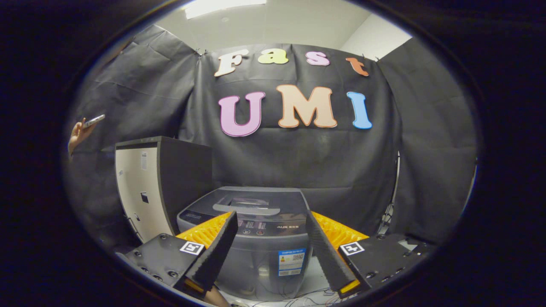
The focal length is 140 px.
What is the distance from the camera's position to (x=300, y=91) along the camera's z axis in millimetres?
708

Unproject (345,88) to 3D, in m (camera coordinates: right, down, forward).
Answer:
(0.438, -0.516, 0.702)

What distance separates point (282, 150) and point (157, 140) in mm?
583

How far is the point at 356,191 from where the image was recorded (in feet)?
2.346

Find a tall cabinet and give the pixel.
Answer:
(146, 187)

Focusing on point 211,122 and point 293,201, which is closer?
point 293,201

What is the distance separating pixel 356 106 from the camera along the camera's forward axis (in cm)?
70.1

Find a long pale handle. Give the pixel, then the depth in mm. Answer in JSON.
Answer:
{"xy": [246, 210], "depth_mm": 374}

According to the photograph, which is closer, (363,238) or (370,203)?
(363,238)

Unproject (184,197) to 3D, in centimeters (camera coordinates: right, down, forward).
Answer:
(-29.7, 14.2, 36.4)

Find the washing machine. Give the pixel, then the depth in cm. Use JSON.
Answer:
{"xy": [256, 239], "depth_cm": 26.2}

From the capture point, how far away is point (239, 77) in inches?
29.51

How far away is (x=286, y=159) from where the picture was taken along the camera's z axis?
73.7 centimetres

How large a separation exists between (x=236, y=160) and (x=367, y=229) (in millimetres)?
1087

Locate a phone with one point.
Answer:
[94, 121]

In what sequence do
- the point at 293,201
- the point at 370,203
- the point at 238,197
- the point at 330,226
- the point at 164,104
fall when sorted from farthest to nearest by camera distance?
the point at 370,203
the point at 164,104
the point at 238,197
the point at 293,201
the point at 330,226

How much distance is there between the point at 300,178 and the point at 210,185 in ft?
1.497

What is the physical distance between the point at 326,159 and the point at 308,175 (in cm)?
14.2

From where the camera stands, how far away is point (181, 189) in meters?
0.352

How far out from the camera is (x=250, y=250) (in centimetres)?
26.2

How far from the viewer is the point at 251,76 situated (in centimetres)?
73.8
